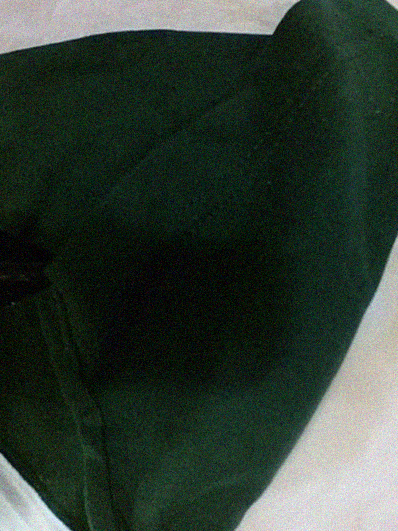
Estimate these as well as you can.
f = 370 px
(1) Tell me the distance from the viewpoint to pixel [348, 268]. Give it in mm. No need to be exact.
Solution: 103mm
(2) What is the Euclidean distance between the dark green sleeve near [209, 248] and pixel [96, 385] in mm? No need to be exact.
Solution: 53mm
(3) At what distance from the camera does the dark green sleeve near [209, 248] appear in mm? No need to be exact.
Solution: 107mm
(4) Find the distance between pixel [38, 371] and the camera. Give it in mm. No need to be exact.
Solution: 107mm
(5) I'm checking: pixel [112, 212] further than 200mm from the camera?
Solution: no
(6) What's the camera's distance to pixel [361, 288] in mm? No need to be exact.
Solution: 103mm
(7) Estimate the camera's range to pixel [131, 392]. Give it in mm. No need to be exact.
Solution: 104mm
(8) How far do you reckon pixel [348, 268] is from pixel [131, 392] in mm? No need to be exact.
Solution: 74mm
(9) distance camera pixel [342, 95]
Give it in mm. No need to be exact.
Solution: 103mm
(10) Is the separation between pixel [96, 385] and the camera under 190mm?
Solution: yes
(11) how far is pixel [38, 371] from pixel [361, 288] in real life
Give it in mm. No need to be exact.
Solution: 102mm
